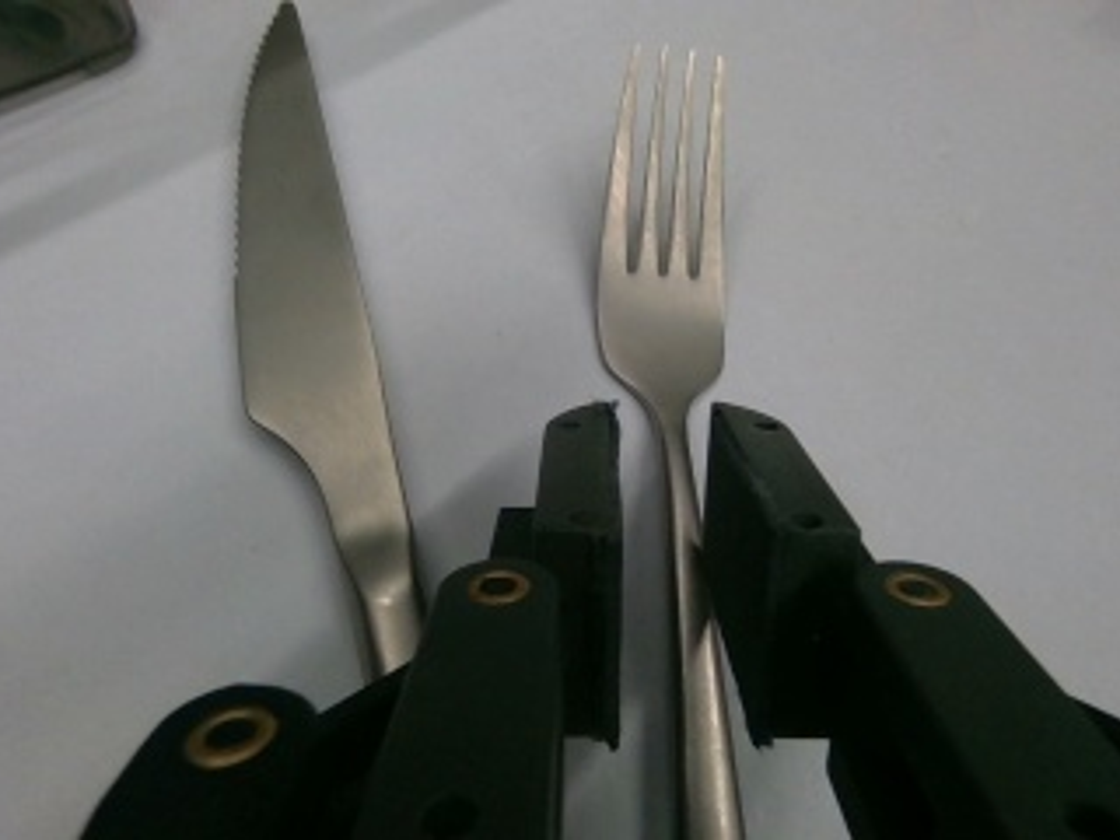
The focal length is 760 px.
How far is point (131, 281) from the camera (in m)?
0.130
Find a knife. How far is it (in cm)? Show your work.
Location: (309, 358)
Endpoints: (243, 356), (370, 330)
Size in the image = √((370 - 243)² + (356 - 330)²) = 130 px
Physical size ≈ 2.0 cm
Depth = focal length × physical size / size in the image = 760 × 2.0 / 130 = 11.7 cm
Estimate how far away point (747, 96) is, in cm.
17.6
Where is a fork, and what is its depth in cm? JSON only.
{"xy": [659, 299], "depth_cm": 14.2}
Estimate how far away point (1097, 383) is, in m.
0.150
